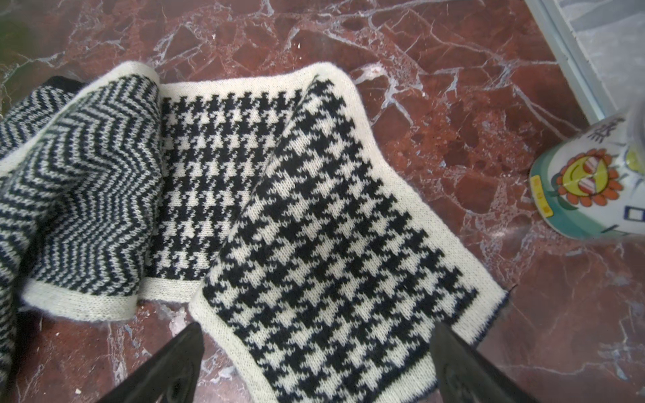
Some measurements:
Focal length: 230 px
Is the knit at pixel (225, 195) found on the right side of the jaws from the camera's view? no
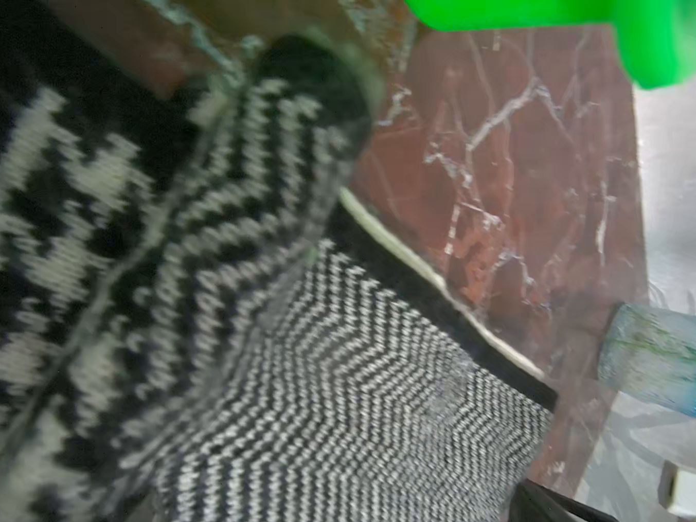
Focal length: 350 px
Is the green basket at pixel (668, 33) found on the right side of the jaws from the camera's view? yes
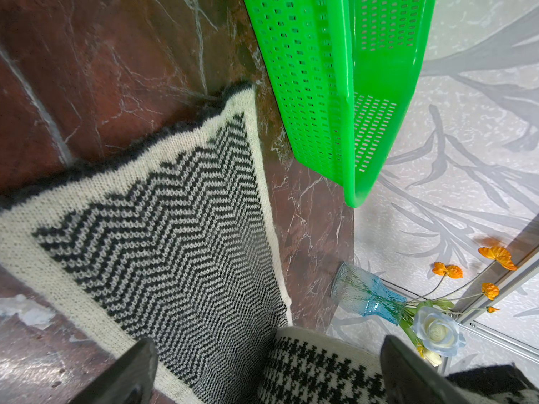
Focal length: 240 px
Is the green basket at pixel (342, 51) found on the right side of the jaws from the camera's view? yes
